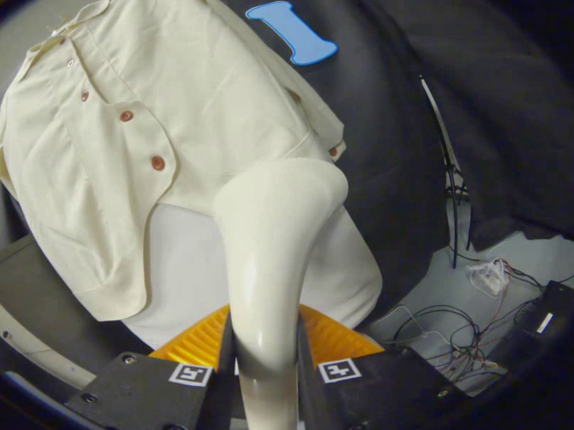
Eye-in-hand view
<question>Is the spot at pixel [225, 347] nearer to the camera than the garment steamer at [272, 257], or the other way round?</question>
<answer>spot at pixel [225, 347]</answer>
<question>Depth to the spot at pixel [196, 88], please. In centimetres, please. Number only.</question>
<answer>19.2</answer>
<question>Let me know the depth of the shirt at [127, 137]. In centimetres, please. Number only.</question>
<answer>19.4</answer>
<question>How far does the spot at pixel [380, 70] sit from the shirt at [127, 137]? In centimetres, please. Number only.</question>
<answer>61.2</answer>
